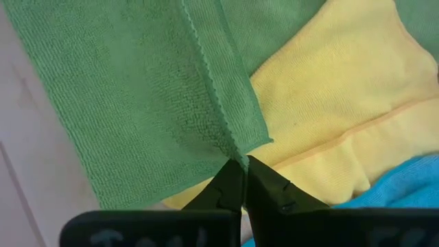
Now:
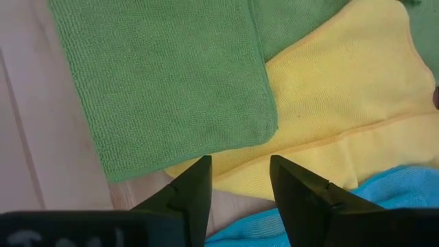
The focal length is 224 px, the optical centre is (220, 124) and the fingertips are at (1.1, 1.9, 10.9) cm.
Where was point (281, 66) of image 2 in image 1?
[267, 77]
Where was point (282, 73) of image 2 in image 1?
[269, 84]
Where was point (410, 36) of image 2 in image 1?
[400, 21]
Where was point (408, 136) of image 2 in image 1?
[417, 124]
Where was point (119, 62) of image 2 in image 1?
[106, 95]
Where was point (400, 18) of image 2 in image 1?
[385, 4]
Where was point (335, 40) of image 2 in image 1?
[319, 41]
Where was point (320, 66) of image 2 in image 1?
[309, 69]
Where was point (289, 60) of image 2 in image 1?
[274, 70]
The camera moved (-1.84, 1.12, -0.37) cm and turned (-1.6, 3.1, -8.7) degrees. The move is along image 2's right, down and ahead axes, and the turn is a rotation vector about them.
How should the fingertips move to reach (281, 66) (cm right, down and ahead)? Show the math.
In image 1: (267, 77)
Lens distortion: small
With the camera's turn undone = (267, 77) rotated by (1.6, -3.1, 8.7) degrees = (262, 78)
Parallax in x = 262 − 281 = -19 px
Pixels from centre = 262 − 220 = 42 px
Depth = (focal length × move right − pixels from centre × move ahead) ÷ parallax = (224 × (-1.84) − 42 × (-0.37)) ÷ (-19) = (-412.16 − (-15.54)) ÷ (-19) = -396.62 ÷ (-19) = 20.9 cm
Right of the camera = (x − centre x) × depth ÷ focal length = (281 − 220) × 20.9 ÷ 224 = 5.7 cm
Down from the camera = (y − centre y) × depth ÷ focal length = (66 − 124) × 20.9 ÷ 224 = -5.4 cm
Offset = (right, down, depth) − fingertips = (5.7, -5.4, 20.9) − (1.1, 1.9, 10.9) = (4.6, -7.3, 10.0) cm
Between the fingers? no
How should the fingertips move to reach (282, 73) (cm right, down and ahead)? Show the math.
In image 1: (269, 84)
Lens distortion: small
With the camera's turn undone = (269, 84) rotated by (1.6, -3.1, 8.7) degrees = (263, 85)
Parallax in x = 263 − 282 = -19 px
Pixels from centre = 263 − 220 = 43 px
Depth = (focal length × move right − pixels from centre × move ahead) ÷ parallax = (224 × (-1.84) − 43 × (-0.37)) ÷ (-19) = (-412.16 − (-15.91)) ÷ (-19) = -396.25 ÷ (-19) = 20.9 cm
Right of the camera = (x − centre x) × depth ÷ focal length = (282 − 220) × 20.9 ÷ 224 = 5.8 cm
Down from the camera = (y − centre y) × depth ÷ focal length = (73 − 124) × 20.9 ÷ 224 = -4.8 cm
Offset = (right, down, depth) − fingertips = (5.8, -4.8, 20.9) − (1.1, 1.9, 10.9) = (4.7, -6.7, 10.0) cm
Between the fingers? no
